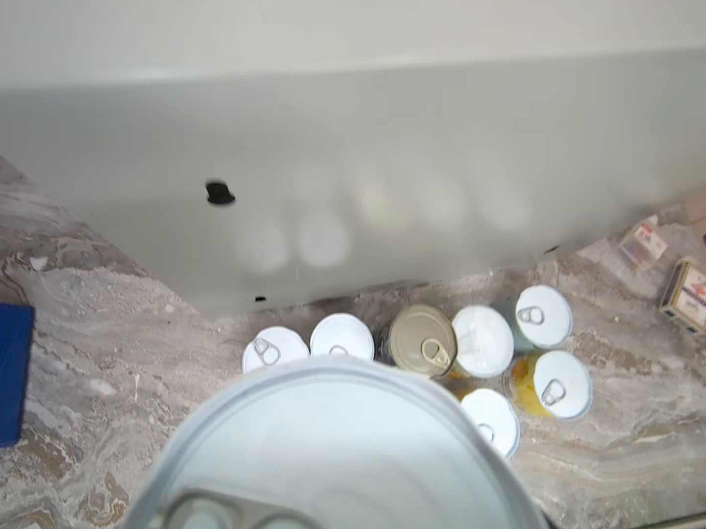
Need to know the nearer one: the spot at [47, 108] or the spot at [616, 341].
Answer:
spot at [47, 108]
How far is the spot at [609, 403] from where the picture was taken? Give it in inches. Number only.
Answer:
18.7
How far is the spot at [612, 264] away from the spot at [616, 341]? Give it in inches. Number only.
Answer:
4.5
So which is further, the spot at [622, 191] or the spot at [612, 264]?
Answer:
spot at [612, 264]
